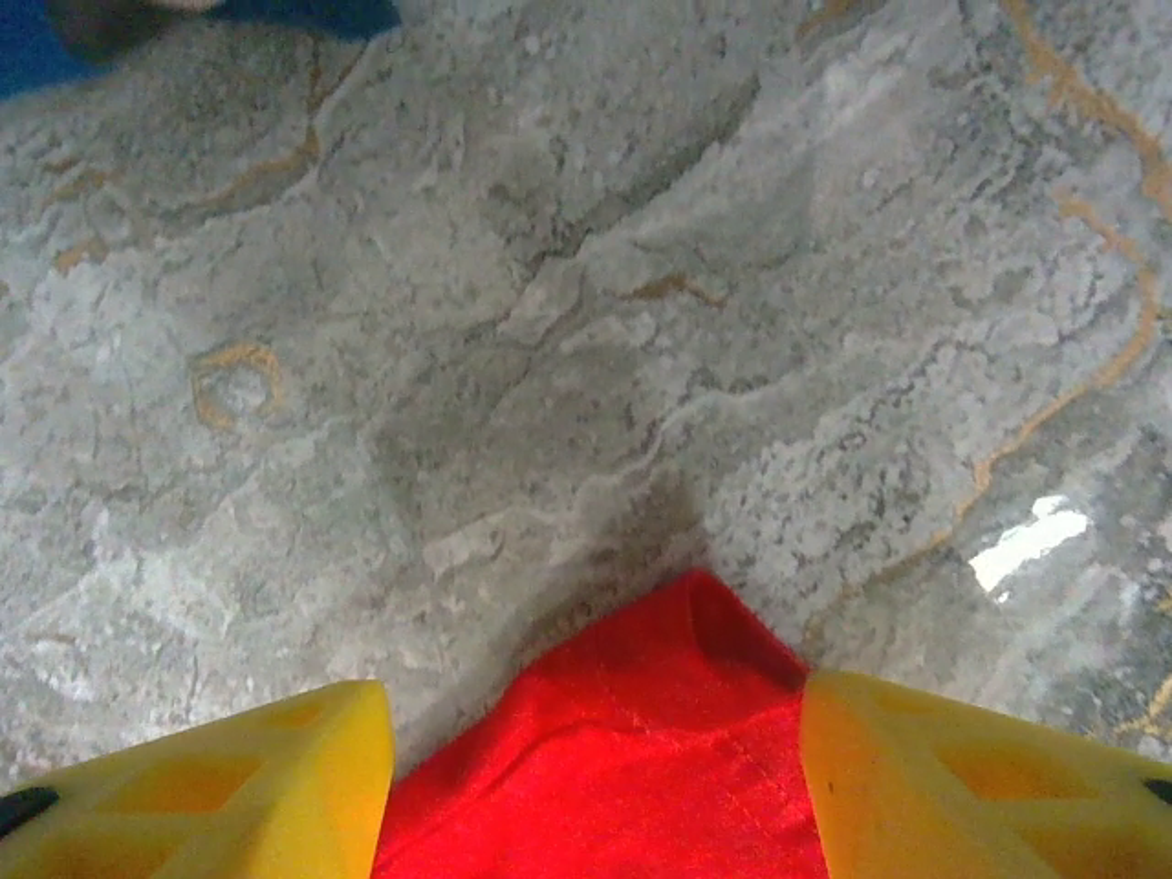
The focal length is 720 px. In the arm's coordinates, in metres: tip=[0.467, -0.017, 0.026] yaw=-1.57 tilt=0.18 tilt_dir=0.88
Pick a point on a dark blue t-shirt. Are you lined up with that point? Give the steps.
Dark blue t-shirt: at (74, 63)
Spot straight below the gripper: (601, 685)
Gap right in the picture ≈ -0.059 m
Gap up in the picture ≈ 0.080 m
Picture right, in the arm's axes = (cos(yaw), sin(yaw)) = (cos(-1.57), sin(-1.57)) = (0.001, -1.000)
Picture up, in the arm's axes = (-sin(yaw), cos(yaw)) = (1.000, 0.001)
Move = gap right × picture right + gap up × picture up = -0.059 × (0.001, -1.000) + 0.080 × (1.000, 0.001) = (0.080, 0.059) m
Target = tip + move = (0.467, -0.017) + (0.080, 0.059) = (0.547, 0.042) m
Length of the move = √(0.080² + 0.059²) = 0.099 m
Lined up (within 0.02 m)? 0.099 ≥ 0.02, so no
